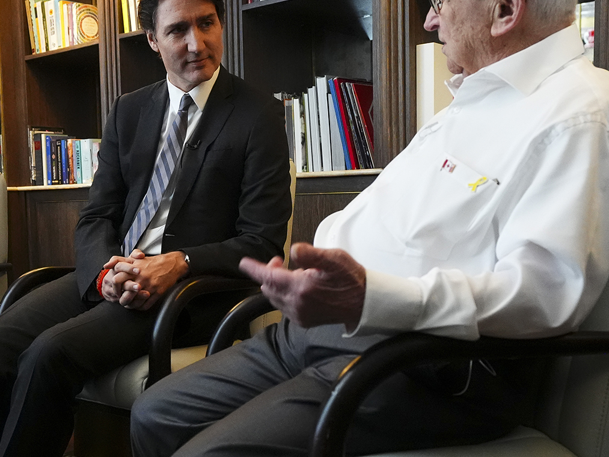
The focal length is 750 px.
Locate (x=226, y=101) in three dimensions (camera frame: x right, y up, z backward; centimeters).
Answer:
(-19, 31, -187)

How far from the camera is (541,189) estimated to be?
100 cm

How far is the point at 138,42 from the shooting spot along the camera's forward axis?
300 centimetres

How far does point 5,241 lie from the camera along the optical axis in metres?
2.42

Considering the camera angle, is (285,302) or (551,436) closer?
(285,302)

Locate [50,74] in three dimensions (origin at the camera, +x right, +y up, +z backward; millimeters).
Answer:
(-1198, 731, -3447)

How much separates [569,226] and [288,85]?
6.25ft

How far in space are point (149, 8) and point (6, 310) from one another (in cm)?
85

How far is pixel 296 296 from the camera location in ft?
2.81

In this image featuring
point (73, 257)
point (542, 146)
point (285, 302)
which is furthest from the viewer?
point (73, 257)

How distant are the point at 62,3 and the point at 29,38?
0.86 ft

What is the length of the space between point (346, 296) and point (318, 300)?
0.03 m

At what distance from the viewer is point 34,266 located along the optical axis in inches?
135

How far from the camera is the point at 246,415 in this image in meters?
1.06

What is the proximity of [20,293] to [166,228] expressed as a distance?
1.44 ft

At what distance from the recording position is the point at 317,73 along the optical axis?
113 inches

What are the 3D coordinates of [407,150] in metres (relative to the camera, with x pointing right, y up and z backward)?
(0.18, 0.14, -1.37)

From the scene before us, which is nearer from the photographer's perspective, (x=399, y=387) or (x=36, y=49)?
(x=399, y=387)

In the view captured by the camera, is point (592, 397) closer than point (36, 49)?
Yes

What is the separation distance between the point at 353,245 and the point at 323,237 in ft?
0.44

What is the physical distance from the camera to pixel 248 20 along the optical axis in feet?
8.54

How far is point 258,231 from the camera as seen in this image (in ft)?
5.76

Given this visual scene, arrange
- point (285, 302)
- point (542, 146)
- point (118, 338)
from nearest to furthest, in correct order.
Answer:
point (285, 302) → point (542, 146) → point (118, 338)
